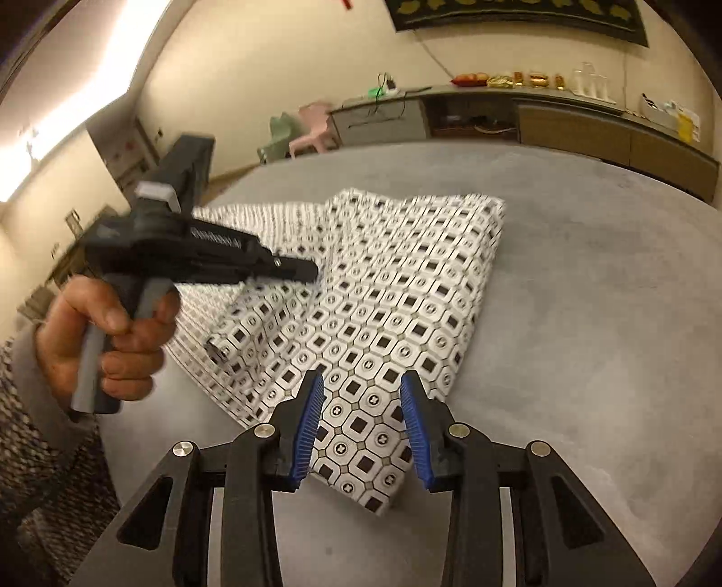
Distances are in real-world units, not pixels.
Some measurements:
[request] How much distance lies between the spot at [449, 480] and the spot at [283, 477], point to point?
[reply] 46 mm
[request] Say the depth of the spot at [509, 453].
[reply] 68 mm
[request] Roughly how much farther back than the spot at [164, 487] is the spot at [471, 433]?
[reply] 23 mm
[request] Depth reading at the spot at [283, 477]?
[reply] 65 mm
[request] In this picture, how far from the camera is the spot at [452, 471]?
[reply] 66 mm
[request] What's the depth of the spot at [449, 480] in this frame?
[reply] 65 mm
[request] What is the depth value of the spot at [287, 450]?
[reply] 74 mm
